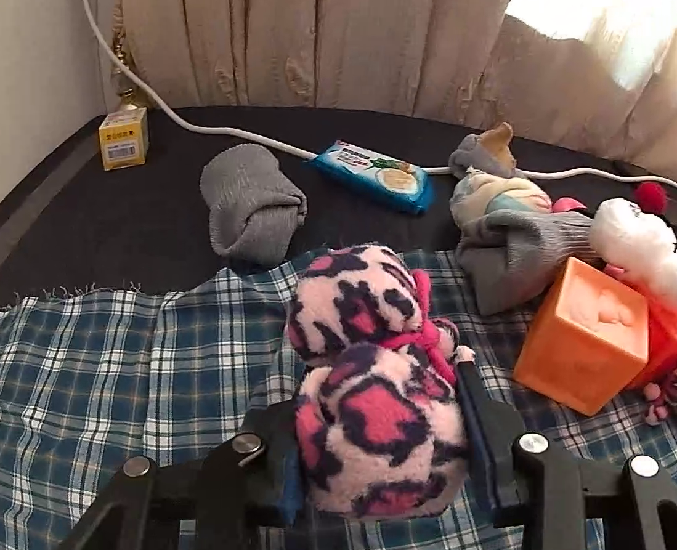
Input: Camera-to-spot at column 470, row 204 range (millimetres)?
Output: 234 millimeters
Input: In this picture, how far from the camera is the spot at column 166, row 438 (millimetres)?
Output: 148 millimeters
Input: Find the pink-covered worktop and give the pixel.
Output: can't see any pink-covered worktop
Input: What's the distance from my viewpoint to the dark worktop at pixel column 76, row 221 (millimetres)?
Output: 257 millimeters
